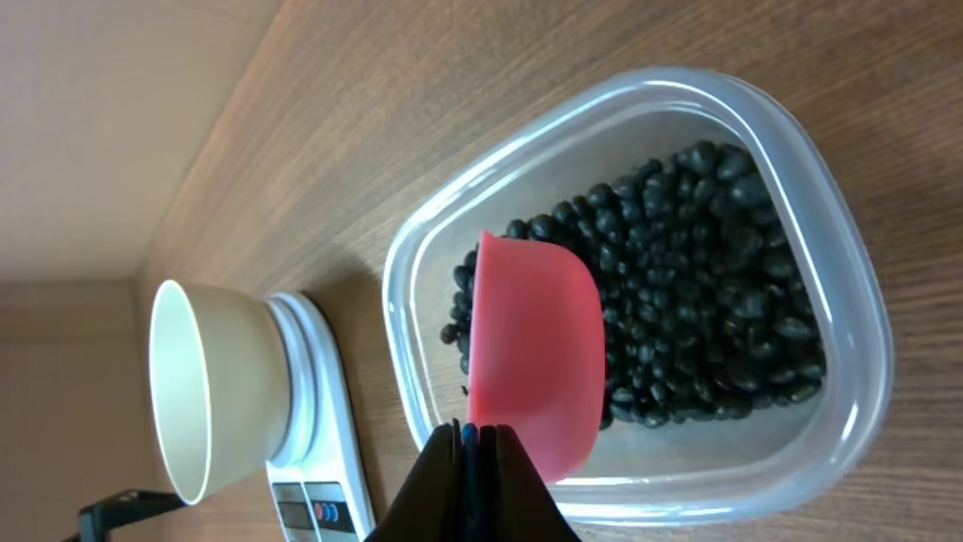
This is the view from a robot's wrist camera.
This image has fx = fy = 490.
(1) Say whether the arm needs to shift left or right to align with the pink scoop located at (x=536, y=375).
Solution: right
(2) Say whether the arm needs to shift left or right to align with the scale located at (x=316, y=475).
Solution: left
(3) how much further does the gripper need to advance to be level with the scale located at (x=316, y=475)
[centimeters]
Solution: 20.8 centimeters
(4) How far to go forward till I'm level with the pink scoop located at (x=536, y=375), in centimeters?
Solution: 2.4 centimeters
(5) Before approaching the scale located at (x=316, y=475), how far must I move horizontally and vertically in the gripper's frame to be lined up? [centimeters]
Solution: left by 12.7 centimeters, then down by 23.4 centimeters
